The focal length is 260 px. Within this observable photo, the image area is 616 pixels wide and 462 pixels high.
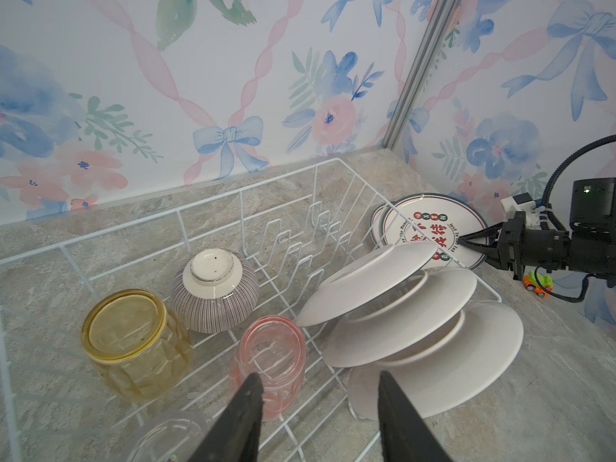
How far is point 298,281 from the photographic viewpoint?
426 millimetres

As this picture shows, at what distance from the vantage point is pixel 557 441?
0.334m

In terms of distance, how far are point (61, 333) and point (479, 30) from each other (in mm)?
891

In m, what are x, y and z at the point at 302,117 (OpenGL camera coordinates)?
(-0.011, 0.243, -0.604)

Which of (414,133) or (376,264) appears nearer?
(376,264)

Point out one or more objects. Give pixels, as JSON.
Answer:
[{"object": "clear tumbler", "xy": [168, 436]}]

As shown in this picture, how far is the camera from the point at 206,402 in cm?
29.8

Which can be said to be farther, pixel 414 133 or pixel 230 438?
pixel 414 133

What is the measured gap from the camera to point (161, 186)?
0.520 meters

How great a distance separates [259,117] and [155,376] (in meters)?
0.458

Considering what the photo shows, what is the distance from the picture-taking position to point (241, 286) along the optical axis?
12.98 inches

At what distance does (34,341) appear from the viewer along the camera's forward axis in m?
0.311

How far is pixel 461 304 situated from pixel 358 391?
141 mm

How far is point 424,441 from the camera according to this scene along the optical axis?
0.200 feet

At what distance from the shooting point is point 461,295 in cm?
23.3

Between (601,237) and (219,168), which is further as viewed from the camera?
(219,168)

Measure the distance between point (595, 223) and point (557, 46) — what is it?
346 mm

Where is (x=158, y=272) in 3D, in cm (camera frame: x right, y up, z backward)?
(-22.0, -5.8, -39.5)
